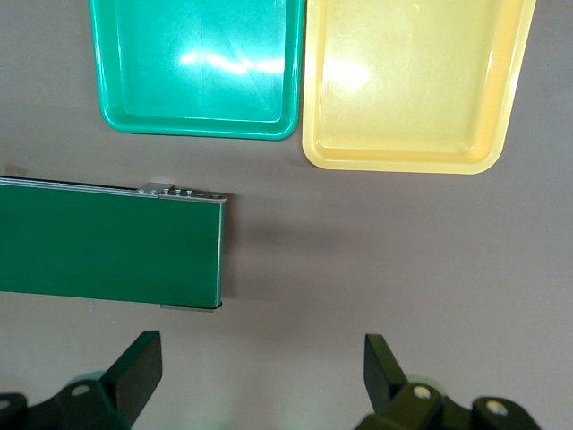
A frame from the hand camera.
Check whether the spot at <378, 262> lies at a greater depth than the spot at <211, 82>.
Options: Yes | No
Yes
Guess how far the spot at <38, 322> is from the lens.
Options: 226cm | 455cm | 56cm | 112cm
56cm
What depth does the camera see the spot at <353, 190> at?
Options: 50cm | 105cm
50cm
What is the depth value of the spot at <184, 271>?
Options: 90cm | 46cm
46cm
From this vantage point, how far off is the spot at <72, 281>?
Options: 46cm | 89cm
46cm
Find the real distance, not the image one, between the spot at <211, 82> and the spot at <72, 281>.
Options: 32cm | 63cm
32cm
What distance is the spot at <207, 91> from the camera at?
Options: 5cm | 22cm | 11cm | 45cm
45cm
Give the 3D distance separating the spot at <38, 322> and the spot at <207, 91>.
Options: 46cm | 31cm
46cm
